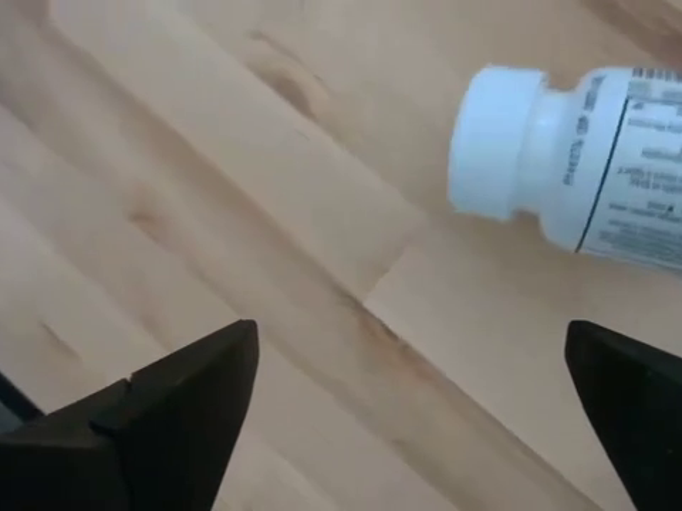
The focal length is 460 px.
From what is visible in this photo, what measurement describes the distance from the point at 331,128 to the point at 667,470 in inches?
5.76

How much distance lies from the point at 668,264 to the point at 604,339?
3.4cm

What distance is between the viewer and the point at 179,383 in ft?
0.24

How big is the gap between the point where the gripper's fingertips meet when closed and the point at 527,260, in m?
0.07

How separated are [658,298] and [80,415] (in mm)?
165

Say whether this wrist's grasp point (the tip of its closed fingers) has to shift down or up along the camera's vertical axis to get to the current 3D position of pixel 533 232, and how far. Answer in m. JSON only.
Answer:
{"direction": "up", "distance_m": 0.027}

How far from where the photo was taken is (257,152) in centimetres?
19.1

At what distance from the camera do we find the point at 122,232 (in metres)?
0.23

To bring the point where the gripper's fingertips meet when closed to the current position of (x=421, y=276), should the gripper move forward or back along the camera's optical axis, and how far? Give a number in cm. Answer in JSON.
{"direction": "forward", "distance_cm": 6.9}

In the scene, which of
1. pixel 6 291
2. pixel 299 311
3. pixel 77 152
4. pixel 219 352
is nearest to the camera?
pixel 219 352

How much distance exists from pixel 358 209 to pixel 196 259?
83mm

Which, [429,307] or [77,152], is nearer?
[429,307]

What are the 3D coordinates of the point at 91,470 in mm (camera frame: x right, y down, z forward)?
(-29, 25, 55)

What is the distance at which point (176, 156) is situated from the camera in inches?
8.13

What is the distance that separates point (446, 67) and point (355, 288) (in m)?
0.09

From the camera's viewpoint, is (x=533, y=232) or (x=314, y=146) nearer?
(x=533, y=232)

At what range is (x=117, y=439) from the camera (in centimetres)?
6.0

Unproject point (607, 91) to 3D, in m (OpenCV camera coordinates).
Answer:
(0.061, -0.037, 0.100)

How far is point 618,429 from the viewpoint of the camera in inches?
3.30

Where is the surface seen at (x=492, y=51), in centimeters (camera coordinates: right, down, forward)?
(5.1, -6.8, 15.0)

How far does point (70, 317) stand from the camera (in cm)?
25.8

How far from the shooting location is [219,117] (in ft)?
0.64

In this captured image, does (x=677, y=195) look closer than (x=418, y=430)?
Yes

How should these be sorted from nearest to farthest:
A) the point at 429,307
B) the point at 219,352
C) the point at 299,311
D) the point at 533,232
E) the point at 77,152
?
the point at 219,352
the point at 533,232
the point at 429,307
the point at 299,311
the point at 77,152

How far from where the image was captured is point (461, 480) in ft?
0.63

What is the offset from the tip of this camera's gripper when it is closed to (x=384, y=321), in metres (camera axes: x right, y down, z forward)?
(-0.001, 0.008, 0.080)

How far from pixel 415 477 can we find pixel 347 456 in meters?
0.03
